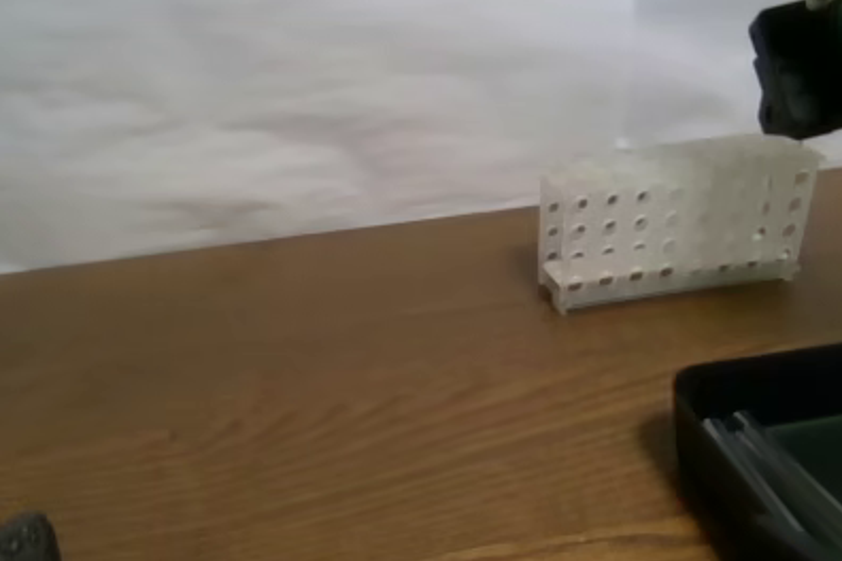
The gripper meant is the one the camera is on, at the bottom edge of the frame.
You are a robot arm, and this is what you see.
Question: Estimate the left/right move needed to align the gripper with the white perforated rack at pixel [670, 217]. Report lengths in mm.
Answer: right: 177

Question: How far forward must the end effector still travel before its fingertips come level with the white perforated rack in mm? Just the number.
Answer: 374

